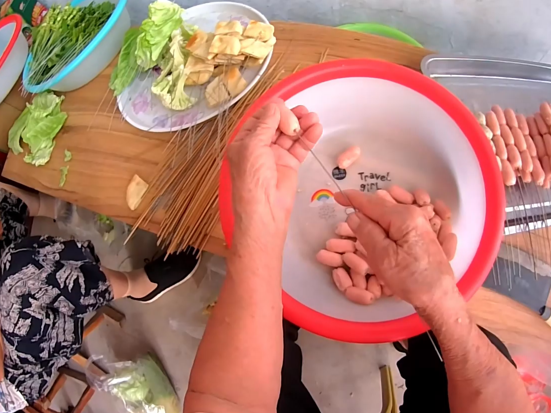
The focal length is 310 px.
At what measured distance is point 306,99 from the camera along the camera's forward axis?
1.682 ft

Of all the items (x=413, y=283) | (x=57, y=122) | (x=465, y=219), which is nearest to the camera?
(x=413, y=283)

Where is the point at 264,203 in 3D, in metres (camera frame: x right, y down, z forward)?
(-0.009, -0.003, 0.275)

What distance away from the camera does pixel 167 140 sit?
21.96 inches

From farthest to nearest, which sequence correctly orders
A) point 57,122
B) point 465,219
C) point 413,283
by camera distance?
point 57,122, point 465,219, point 413,283

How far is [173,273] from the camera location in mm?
780

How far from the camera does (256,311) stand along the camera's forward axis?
26.1 cm

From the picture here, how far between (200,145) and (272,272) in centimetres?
32.4

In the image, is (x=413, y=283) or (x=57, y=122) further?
(x=57, y=122)

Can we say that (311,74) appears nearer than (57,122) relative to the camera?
Yes

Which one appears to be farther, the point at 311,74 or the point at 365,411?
the point at 365,411

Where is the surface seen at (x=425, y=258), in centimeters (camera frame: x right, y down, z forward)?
(11.3, 3.7, 21.0)

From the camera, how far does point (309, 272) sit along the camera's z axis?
0.44 metres

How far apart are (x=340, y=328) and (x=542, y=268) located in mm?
387

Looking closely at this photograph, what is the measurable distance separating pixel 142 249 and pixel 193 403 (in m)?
0.74

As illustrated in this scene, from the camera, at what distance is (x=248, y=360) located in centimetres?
24.8

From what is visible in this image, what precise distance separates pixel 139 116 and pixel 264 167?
42.7cm

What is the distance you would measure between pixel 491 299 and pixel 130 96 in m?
0.80

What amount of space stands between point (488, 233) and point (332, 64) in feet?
0.99

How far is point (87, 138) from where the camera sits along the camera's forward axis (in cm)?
61.0

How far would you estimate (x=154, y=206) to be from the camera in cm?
53.2

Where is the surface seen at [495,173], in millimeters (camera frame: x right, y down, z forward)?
(281, -51, 320)

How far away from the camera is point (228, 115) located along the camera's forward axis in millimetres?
512
